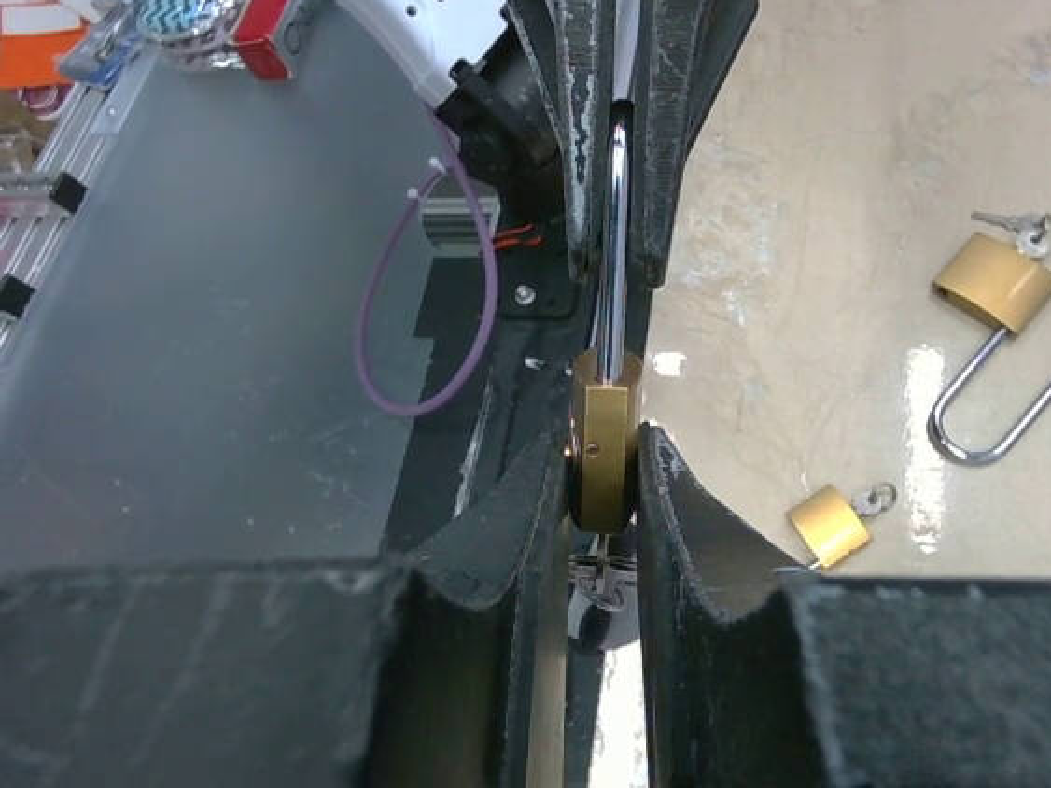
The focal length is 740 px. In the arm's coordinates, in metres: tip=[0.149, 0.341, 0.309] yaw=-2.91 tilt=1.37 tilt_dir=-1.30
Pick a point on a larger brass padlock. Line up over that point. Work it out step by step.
Larger brass padlock: pixel (994, 282)
Where the gripper would land: (605, 439)
Error right in the image ≈ 0.178 m
Error up in the image ≈ 0.183 m
Image right, in the arm's axes = (cos(yaw), sin(yaw)) = (cos(-2.91), sin(-2.91)) = (-0.973, -0.230)
Image up, in the arm's axes = (-sin(yaw), cos(yaw)) = (0.230, -0.973)
Move = error right × image right + error up × image up = 0.178 × (-0.973, -0.230) + 0.183 × (0.230, -0.973) = (-0.131, -0.219) m
Goal = tip + move = (0.149, 0.341) + (-0.131, -0.219) = (0.018, 0.122) m
Distance to move = √((-0.131)² + (-0.219)²) = 0.255 m
Already lined up (within 0.02 m)? 0.255 ≥ 0.02, so no
